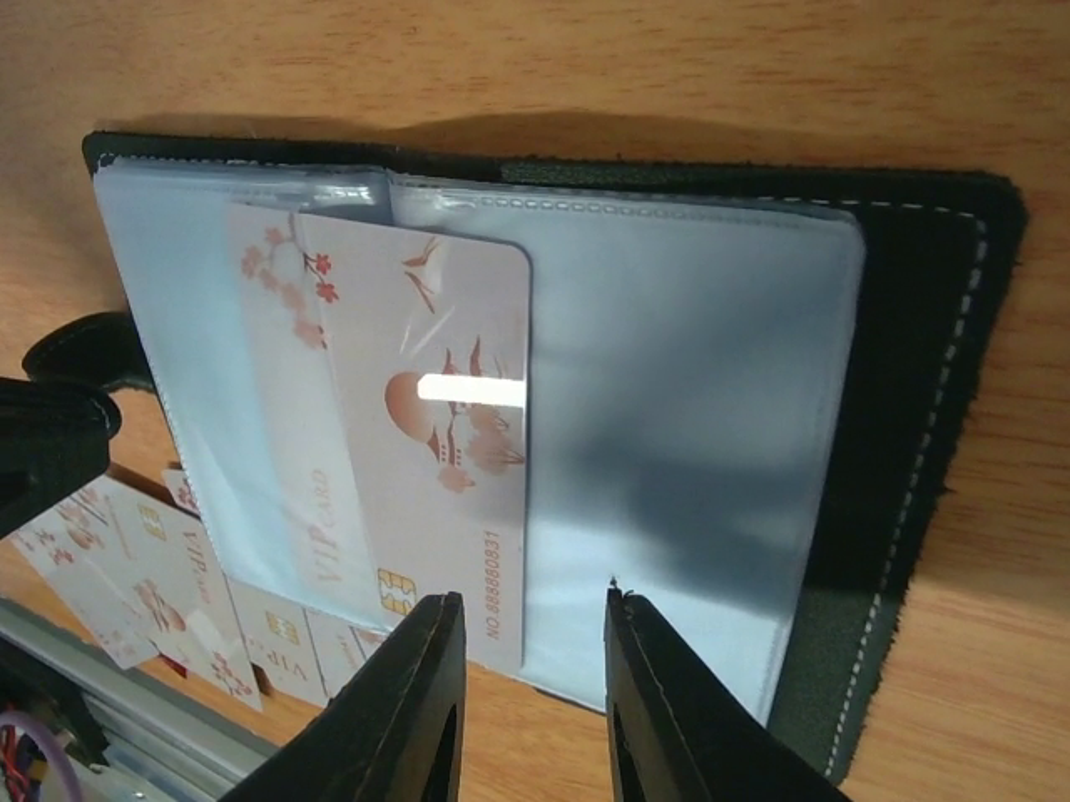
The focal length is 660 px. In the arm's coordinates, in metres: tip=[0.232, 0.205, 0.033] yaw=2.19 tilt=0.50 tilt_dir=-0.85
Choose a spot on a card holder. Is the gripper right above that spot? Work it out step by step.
Card holder: pixel (942, 234)
Going straight down, the gripper lands at: (578, 566)
Offset right in the image ~ 0.038 m
Offset up in the image ~ 0.057 m
Image right, in the arm's axes = (cos(yaw), sin(yaw)) = (cos(2.19), sin(2.19)) = (-0.580, 0.814)
Image up, in the arm's axes = (-sin(yaw), cos(yaw)) = (-0.814, -0.580)
Move = offset right * image right + offset up * image up = 0.038 * (-0.580, 0.814) + 0.057 * (-0.814, -0.580) = (-0.068, -0.002) m
Goal = tip + move = (0.232, 0.205) + (-0.068, -0.002) = (0.164, 0.203) m
Length of the move = sqrt((-0.068)**2 + (-0.002)**2) = 0.068 m
Lined up (within 0.02 m)? 0.068 >= 0.02, so no
